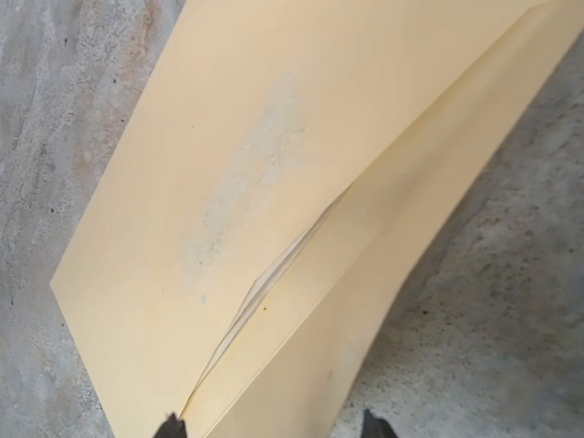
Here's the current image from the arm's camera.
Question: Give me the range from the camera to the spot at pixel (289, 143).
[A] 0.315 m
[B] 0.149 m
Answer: [B] 0.149 m

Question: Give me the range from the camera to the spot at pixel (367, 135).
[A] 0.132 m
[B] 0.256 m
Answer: [A] 0.132 m

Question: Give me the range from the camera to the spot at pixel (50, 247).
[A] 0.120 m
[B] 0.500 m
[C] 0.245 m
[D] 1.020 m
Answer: [C] 0.245 m

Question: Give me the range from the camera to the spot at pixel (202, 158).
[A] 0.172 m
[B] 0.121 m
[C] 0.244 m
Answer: [A] 0.172 m

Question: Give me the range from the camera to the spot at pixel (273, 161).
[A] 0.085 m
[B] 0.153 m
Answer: [B] 0.153 m

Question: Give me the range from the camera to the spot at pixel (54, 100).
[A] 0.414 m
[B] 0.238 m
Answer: [B] 0.238 m

